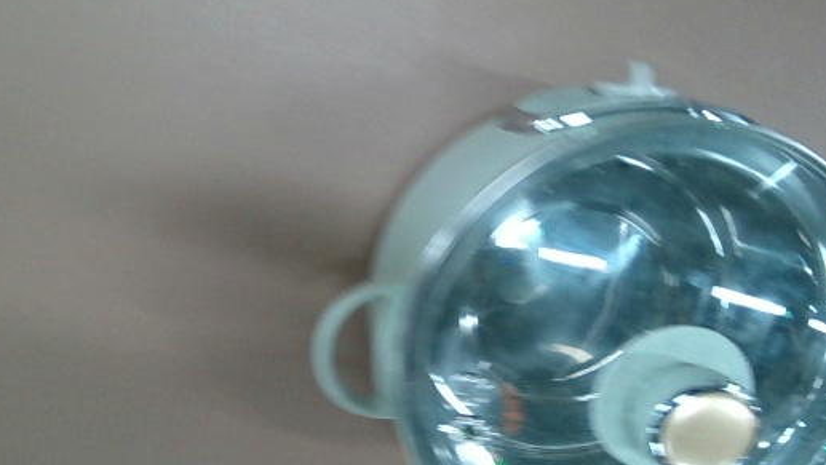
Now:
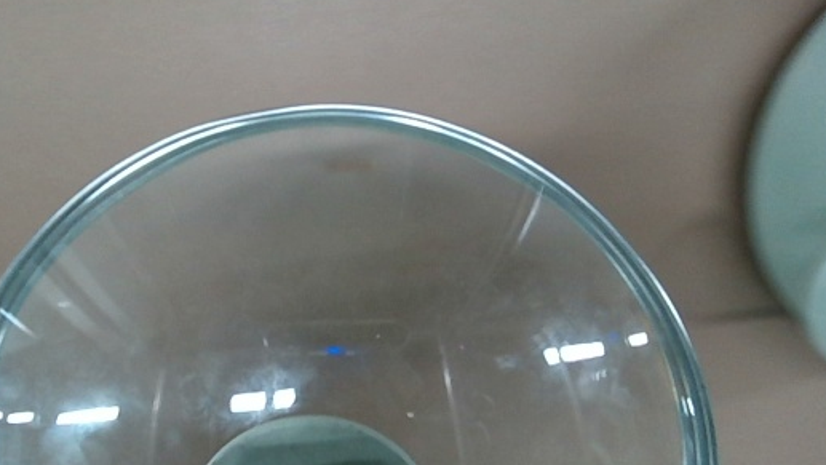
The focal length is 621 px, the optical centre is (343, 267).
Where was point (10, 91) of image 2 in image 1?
out of view
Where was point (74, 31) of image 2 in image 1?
out of view
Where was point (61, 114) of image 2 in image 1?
out of view
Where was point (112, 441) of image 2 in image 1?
out of view
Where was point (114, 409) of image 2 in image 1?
out of view
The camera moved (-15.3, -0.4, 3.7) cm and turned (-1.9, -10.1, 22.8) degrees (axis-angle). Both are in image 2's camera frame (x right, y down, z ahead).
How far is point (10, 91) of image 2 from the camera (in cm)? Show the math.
In image 1: out of view, so can't triangulate
Estimated depth ≈ 35.4 cm
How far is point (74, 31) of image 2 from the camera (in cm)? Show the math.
In image 1: out of view, so can't triangulate
Estimated depth ≈ 34.3 cm
